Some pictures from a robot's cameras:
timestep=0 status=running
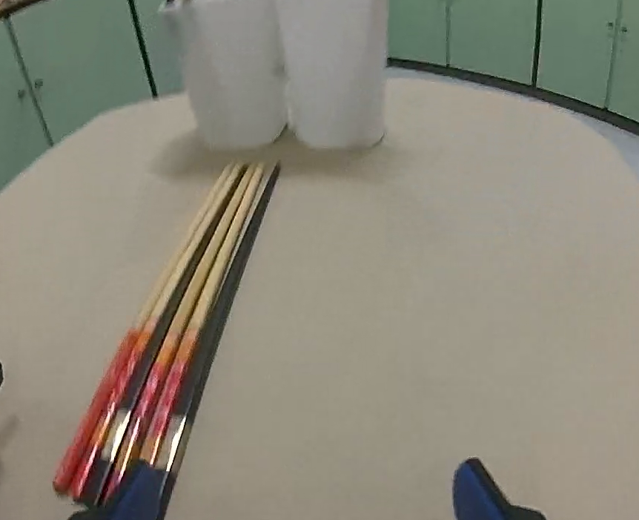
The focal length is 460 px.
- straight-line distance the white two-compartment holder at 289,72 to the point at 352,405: 0.227 m.
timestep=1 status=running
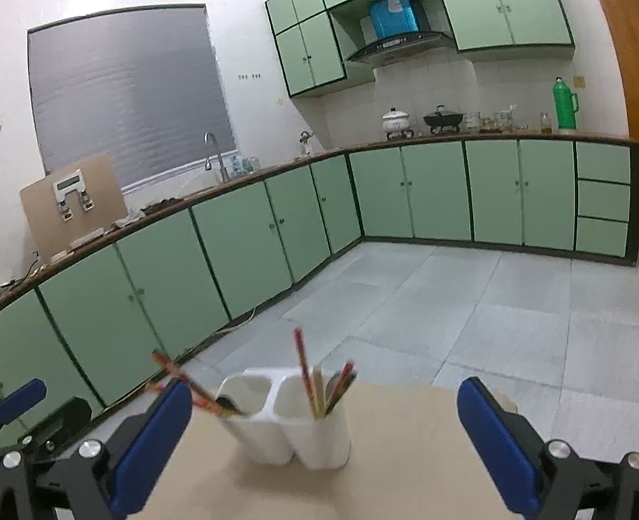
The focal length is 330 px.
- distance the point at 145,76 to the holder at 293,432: 2.320 m.
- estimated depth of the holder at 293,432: 0.318 m.
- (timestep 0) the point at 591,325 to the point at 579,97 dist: 2.088 m.
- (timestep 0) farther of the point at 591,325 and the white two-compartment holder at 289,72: The white two-compartment holder at 289,72.
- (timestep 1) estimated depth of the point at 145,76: 1.709 m.
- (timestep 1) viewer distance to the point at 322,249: 2.288 m.
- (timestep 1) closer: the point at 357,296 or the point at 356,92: The point at 357,296.
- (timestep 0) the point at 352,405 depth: 0.156 m.
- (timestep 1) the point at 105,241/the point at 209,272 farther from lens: The point at 209,272.
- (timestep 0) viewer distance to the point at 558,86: 1.819 m.
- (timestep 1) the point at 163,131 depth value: 1.885 m.
